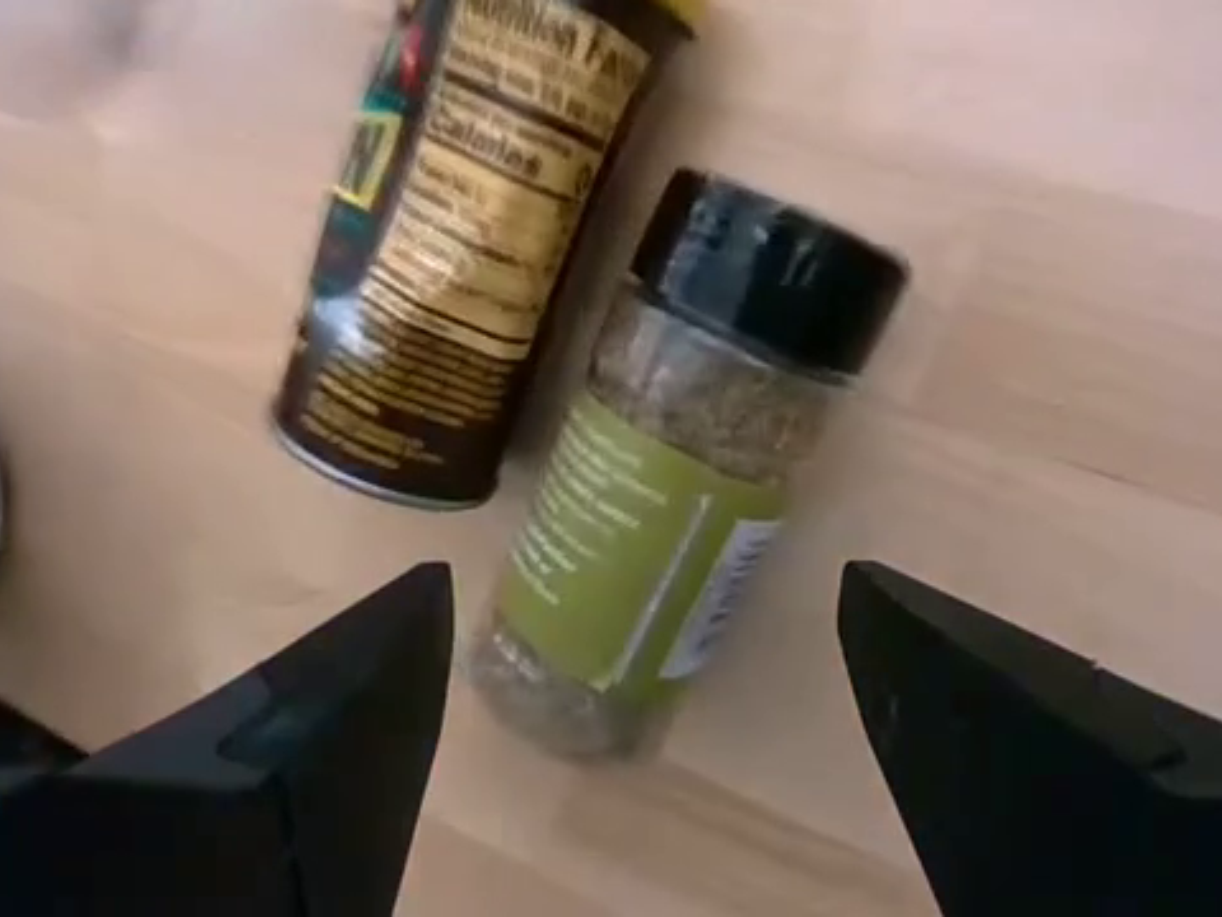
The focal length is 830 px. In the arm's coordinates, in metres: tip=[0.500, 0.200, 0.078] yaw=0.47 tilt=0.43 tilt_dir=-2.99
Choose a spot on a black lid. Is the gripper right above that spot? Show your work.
Black lid: at (770, 273)
Going straight down, the gripper lands at: (722, 530)
Error right in the image ≈ 0.006 m
Error up in the image ≈ 0.042 m
Image right, in the arm's axes = (cos(yaw), sin(yaw)) = (cos(0.47), sin(0.47)) = (0.892, 0.453)
Image up, in the arm's axes = (-sin(yaw), cos(yaw)) = (-0.453, 0.892)
Move = error right * image right + error up * image up = 0.006 * (0.892, 0.453) + 0.042 * (-0.453, 0.892) = (-0.014, 0.040) m
New position = tip + move = (0.500, 0.200) + (-0.014, 0.040) = (0.486, 0.240) m
Distance to move = sqrt((-0.014)^2 + 0.040^2) = 0.042 m
Lined up (within 0.02 m)? 0.042 >= 0.02, so no
